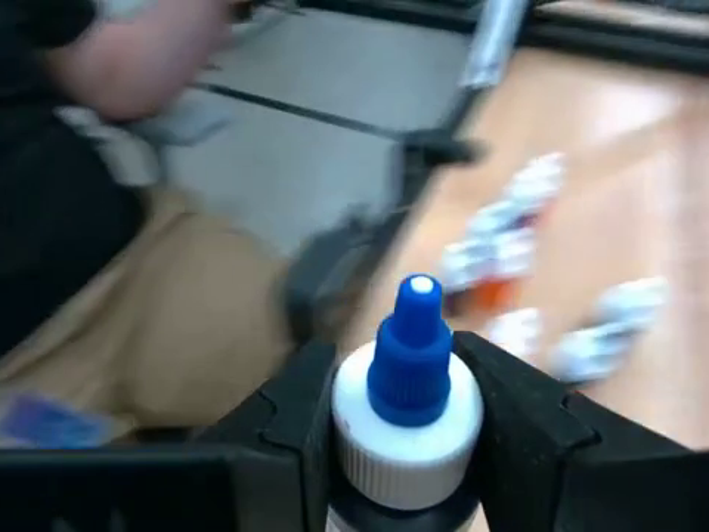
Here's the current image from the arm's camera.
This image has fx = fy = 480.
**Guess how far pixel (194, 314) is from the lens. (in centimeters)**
51.4cm

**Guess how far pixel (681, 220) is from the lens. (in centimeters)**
32.0cm

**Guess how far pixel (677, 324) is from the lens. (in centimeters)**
26.0cm

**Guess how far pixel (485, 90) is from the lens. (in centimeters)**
44.3cm

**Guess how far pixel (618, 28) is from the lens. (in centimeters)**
50.0cm

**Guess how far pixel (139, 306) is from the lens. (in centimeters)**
51.0cm

